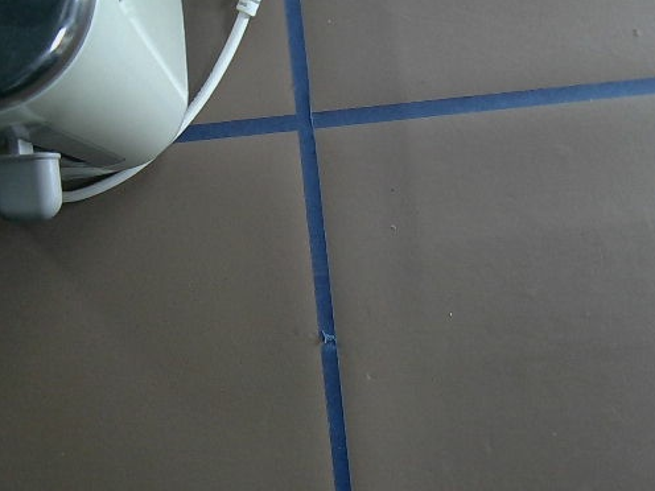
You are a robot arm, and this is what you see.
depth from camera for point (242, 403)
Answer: 37.5 cm
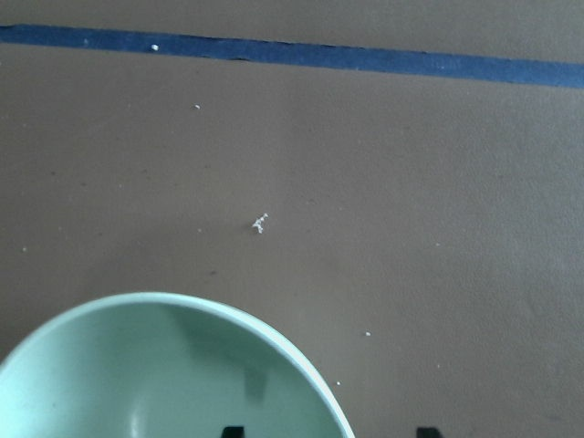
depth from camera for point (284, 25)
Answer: 18.7 cm
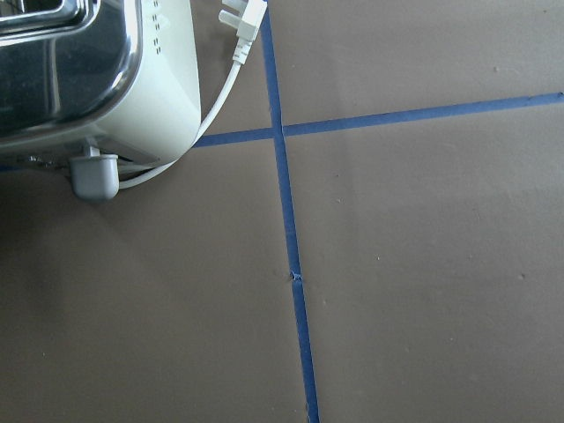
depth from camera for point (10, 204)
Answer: 37.4 cm
